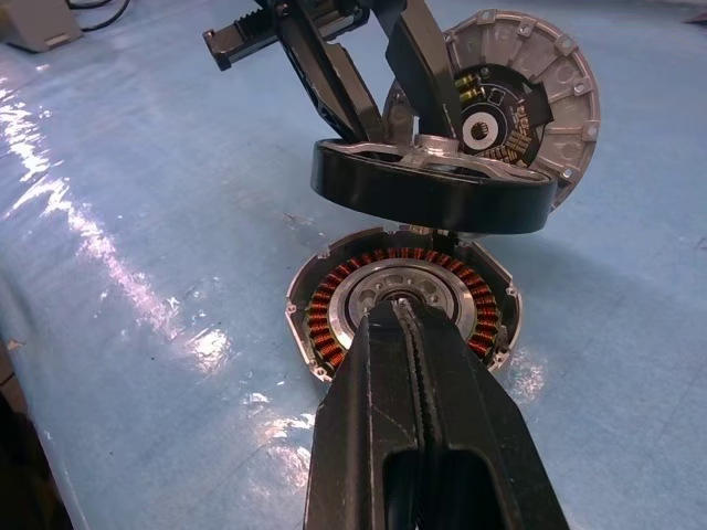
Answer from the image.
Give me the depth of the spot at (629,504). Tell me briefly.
Approximately 0.150 meters.
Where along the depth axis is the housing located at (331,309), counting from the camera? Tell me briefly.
About 0.186 meters.
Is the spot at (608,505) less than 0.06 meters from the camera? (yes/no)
No.
